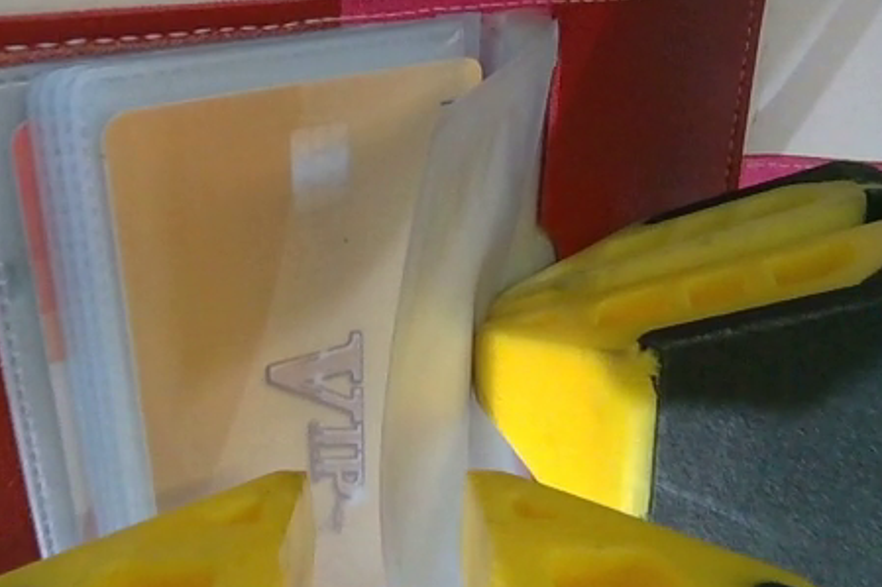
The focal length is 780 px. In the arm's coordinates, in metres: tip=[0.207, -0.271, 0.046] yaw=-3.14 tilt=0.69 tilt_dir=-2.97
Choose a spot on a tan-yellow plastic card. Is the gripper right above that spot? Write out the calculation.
Tan-yellow plastic card: at (234, 264)
Going straight down, the gripper lands at: (305, 443)
Error right in the picture ≈ -0.008 m
Error up in the picture ≈ 0.029 m
Picture right, in the arm's axes = (cos(yaw), sin(yaw)) = (cos(-3.14), sin(-3.14)) = (-1.000, -0.002)
Picture up, in the arm's axes = (-sin(yaw), cos(yaw)) = (0.002, -1.000)
Move = error right * picture right + error up * picture up = -0.008 * (-1.000, -0.002) + 0.029 * (0.002, -1.000) = (0.008, -0.029) m
Goal = tip + move = (0.207, -0.271) + (0.008, -0.029) = (0.215, -0.300) m
Distance to move = sqrt(0.008^2 + (-0.029)^2) = 0.030 m
Lined up (within 0.02 m)? 0.030 >= 0.02, so no
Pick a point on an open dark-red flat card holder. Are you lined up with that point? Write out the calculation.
Open dark-red flat card holder: at (661, 106)
Going straight down, the gripper lands at: (305, 443)
Error right in the picture ≈ 0.086 m
Error up in the picture ≈ 0.035 m
Picture right, in the arm's axes = (cos(yaw), sin(yaw)) = (cos(-3.14), sin(-3.14)) = (-1.000, -0.002)
Picture up, in the arm's axes = (-sin(yaw), cos(yaw)) = (0.002, -1.000)
Move = error right * picture right + error up * picture up = 0.086 * (-1.000, -0.002) + 0.035 * (0.002, -1.000) = (-0.086, -0.035) m
Goal = tip + move = (0.207, -0.271) + (-0.086, -0.035) = (0.121, -0.306) m
Distance to move = sqrt((-0.086)^2 + (-0.035)^2) = 0.093 m
Lined up (within 0.02 m)? 0.093 >= 0.02, so no
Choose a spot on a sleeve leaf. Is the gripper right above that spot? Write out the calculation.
Sleeve leaf: at (462, 244)
Going straight down, the gripper lands at: (305, 443)
Error right in the picture ≈ 0.030 m
Error up in the picture ≈ 0.022 m
Picture right, in the arm's axes = (cos(yaw), sin(yaw)) = (cos(-3.14), sin(-3.14)) = (-1.000, -0.002)
Picture up, in the arm's axes = (-sin(yaw), cos(yaw)) = (0.002, -1.000)
Move = error right * picture right + error up * picture up = 0.030 * (-1.000, -0.002) + 0.022 * (0.002, -1.000) = (-0.030, -0.022) m
Goal = tip + move = (0.207, -0.271) + (-0.030, -0.022) = (0.177, -0.293) m
Distance to move = sqrt((-0.030)^2 + (-0.022)^2) = 0.037 m
Lined up (within 0.02 m)? 0.037 >= 0.02, so no
